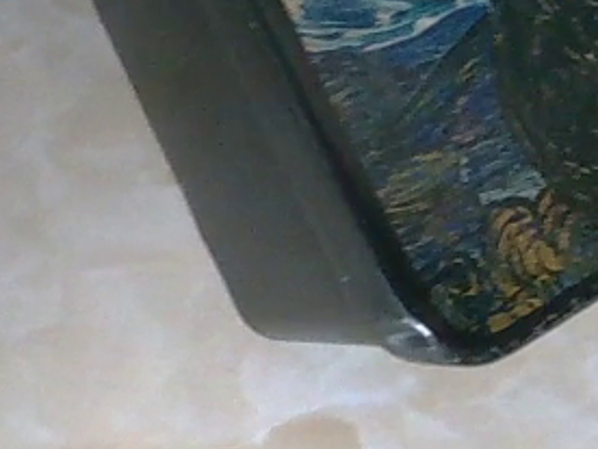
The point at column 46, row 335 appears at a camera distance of 19 cm.
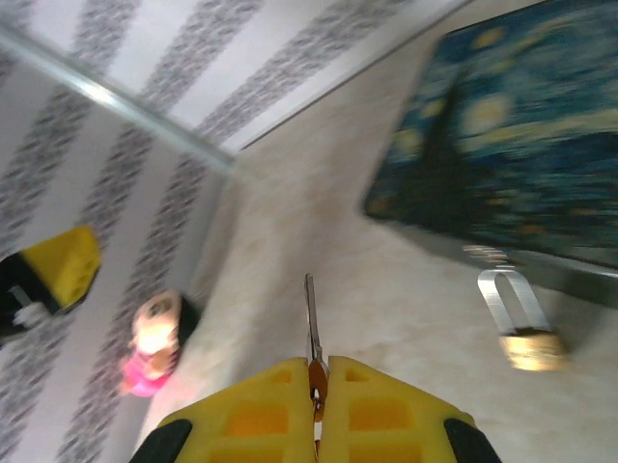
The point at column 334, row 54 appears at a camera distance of 59 cm.
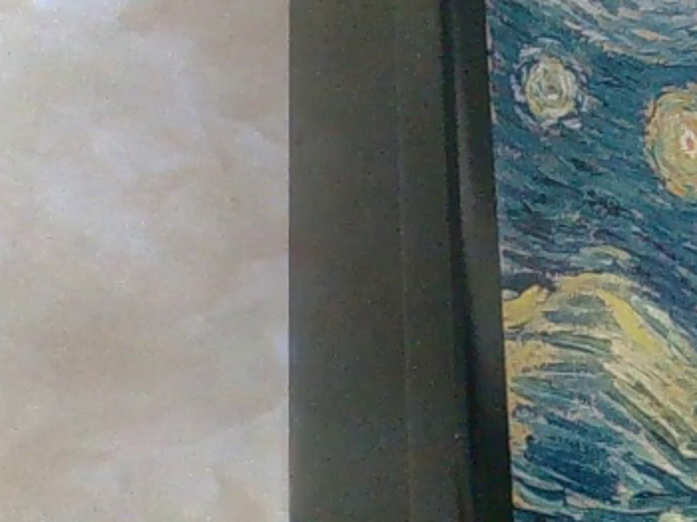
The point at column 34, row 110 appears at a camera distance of 16 cm.
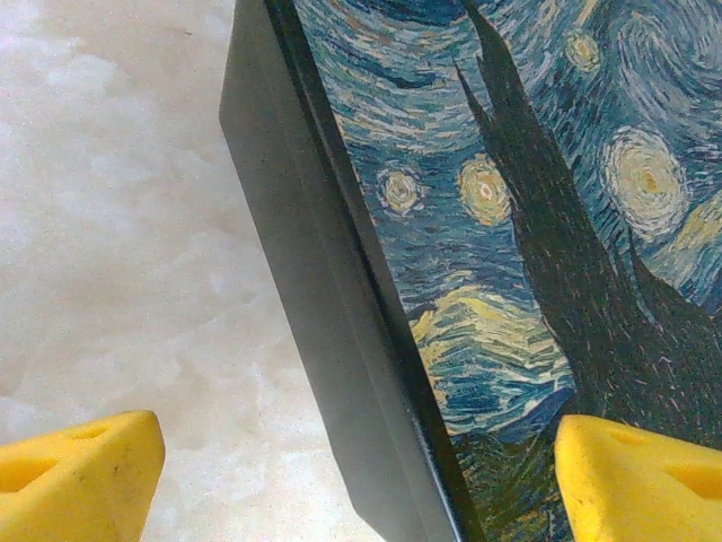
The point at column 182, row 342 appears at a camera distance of 15 cm.
